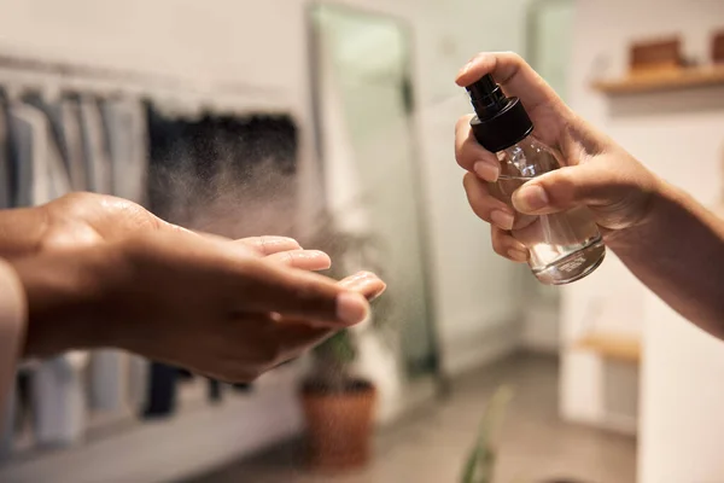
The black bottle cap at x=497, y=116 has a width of 32 millimeters.
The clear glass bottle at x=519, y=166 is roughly 41 millimeters across.
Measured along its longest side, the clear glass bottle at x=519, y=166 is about 136 millimeters.
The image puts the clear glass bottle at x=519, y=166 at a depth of 576 millimeters.
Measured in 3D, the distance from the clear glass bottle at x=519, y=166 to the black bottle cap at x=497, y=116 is 41 millimeters.
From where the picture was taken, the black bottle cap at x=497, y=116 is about 551 millimeters away.
